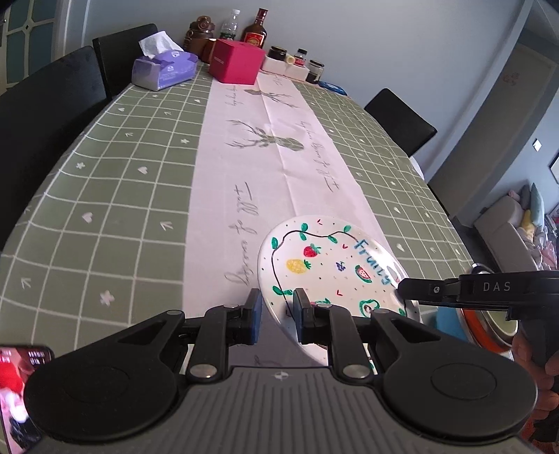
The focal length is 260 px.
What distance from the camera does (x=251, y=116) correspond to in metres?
0.527

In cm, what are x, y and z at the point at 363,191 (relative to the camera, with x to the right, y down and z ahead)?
(15.6, -7.9, 46.8)

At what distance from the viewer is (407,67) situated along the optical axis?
98.1 cm

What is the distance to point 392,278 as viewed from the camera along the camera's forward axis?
0.209 metres

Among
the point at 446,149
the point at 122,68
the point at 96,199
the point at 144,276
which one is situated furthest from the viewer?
the point at 446,149

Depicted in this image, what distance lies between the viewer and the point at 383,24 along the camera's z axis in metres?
0.811

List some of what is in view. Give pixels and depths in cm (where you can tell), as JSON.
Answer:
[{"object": "pink box", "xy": [238, 61], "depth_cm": 60.5}, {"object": "phone", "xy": [17, 384]}, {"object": "purple tissue box", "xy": [164, 70], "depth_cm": 46.6}, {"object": "white plate", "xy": [328, 265], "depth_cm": 19.9}, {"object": "pale pink runner", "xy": [245, 168], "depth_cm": 38.9}, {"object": "green checked cloth", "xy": [105, 196], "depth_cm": 26.3}]

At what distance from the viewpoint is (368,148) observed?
2.083 feet

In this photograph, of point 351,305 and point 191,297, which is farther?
point 191,297

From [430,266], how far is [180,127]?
19.60 inches

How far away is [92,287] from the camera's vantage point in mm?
193

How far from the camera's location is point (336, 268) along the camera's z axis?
20.1 centimetres

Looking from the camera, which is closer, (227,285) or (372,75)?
(227,285)

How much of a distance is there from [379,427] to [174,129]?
474 mm

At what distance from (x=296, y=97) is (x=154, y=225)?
2.132 ft

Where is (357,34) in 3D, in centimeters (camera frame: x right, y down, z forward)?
(33.4, -86.9, 85.2)

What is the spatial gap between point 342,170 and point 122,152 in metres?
0.394

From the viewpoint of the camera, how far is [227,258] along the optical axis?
0.889ft
